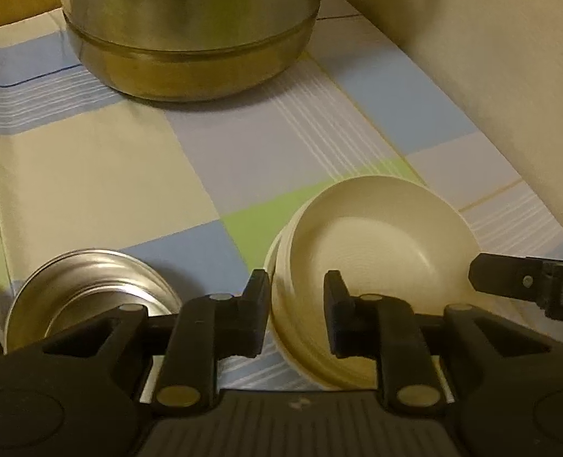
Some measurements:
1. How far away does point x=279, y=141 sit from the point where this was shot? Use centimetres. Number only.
35.5
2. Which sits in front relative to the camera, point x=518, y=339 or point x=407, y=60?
point x=518, y=339
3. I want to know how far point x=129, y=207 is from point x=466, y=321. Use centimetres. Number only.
27.0
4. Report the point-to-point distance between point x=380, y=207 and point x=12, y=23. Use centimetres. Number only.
49.7
